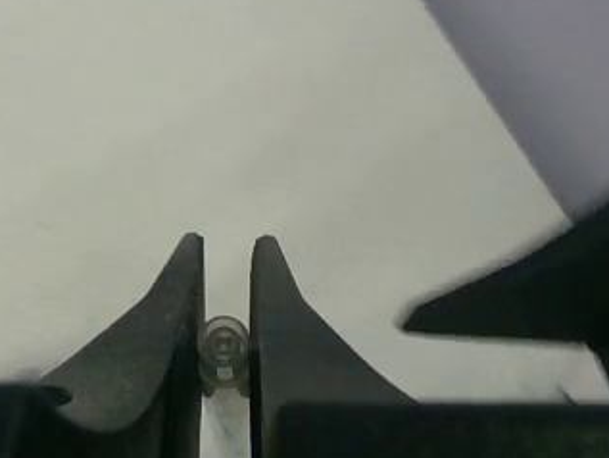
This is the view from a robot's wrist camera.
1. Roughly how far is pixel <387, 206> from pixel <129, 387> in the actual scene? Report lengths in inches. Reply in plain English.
The distance from pixel <387, 206> to pixel <129, 387> is 21.0in.
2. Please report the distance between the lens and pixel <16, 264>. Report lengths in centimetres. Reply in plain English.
The distance between the lens and pixel <16, 264> is 43.5cm.
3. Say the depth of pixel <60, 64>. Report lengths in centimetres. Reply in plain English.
Measured from the camera, pixel <60, 64> is 49.1cm away.
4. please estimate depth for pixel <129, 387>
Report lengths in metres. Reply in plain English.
Pixel <129, 387> is at a depth of 0.080m.
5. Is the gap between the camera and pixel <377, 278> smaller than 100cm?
yes
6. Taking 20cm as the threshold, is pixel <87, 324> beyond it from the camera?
yes
